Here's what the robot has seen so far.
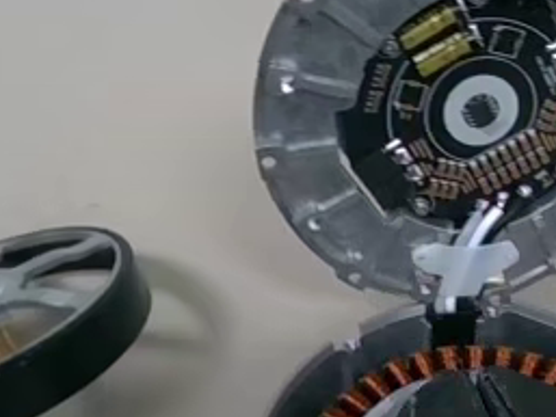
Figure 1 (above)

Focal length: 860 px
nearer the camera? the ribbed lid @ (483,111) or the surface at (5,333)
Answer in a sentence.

Looking at the ribbed lid @ (483,111) and the surface at (5,333), the camera sits closer to the ribbed lid @ (483,111).

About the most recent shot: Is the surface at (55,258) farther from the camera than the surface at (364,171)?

yes

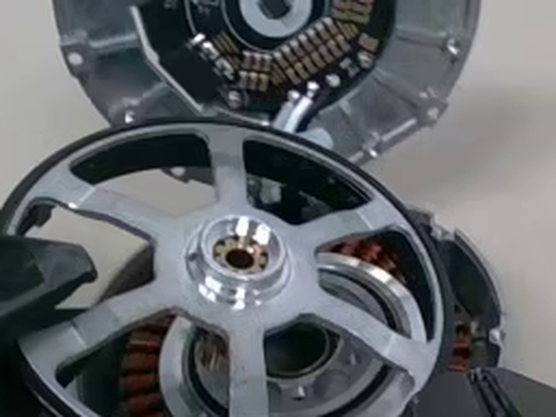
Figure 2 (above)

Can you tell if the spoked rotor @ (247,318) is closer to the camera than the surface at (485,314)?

yes

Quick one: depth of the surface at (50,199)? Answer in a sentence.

The z-distance from the camera to the surface at (50,199) is 14.4cm.

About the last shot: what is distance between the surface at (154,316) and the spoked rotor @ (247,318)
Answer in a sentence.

The real-world distance between the surface at (154,316) and the spoked rotor @ (247,318) is approximately 1.4cm.

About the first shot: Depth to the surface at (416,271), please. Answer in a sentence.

From where the picture was taken, the surface at (416,271) is about 18.5cm away.

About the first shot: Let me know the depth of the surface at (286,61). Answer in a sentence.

The camera sees the surface at (286,61) at a depth of 16.2cm.

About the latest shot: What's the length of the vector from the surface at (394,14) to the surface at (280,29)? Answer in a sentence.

The surface at (280,29) lies at a distance from the surface at (394,14) of about 2.6cm.

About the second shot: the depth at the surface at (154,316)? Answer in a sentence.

The distance from the camera to the surface at (154,316) is 13.0cm.

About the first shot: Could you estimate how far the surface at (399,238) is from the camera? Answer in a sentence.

The z-distance from the camera to the surface at (399,238) is 18.2cm.

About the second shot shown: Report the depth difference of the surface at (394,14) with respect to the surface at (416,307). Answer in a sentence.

The extra depth of the surface at (394,14) over the surface at (416,307) is 5.6cm.

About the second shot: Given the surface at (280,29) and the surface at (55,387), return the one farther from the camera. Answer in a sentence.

Looking at the surface at (280,29) and the surface at (55,387), the one further back is the surface at (280,29).

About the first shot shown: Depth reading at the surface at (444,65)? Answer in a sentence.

The z-distance from the camera to the surface at (444,65) is 16.8cm.

